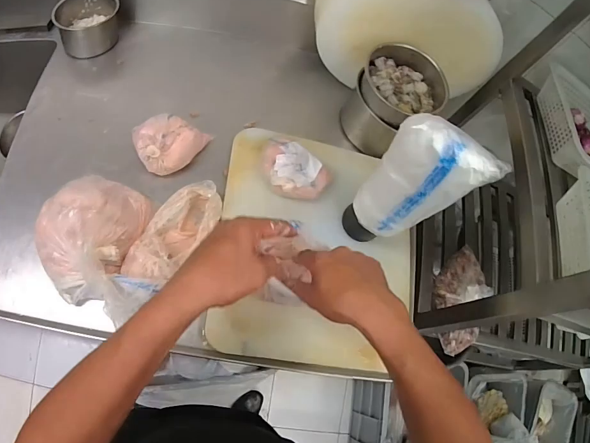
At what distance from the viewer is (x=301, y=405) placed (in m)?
1.39

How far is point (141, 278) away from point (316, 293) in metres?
0.28

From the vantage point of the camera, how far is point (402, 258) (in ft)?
2.28

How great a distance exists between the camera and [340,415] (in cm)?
142.2

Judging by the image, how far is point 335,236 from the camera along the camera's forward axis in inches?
26.81

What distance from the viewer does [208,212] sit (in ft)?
2.00

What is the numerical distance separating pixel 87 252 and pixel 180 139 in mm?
249

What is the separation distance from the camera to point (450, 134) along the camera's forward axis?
0.41 m

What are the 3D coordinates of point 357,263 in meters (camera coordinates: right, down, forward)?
(0.068, 0.044, 0.422)

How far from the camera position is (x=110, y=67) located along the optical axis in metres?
0.71

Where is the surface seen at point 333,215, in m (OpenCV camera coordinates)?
(0.066, -0.012, 0.684)

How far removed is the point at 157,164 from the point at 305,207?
254 millimetres

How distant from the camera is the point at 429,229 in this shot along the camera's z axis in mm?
941

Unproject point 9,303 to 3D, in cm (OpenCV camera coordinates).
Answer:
(-46.5, 11.8, 51.1)

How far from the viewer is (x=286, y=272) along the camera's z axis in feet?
1.65

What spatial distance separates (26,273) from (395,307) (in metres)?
0.56
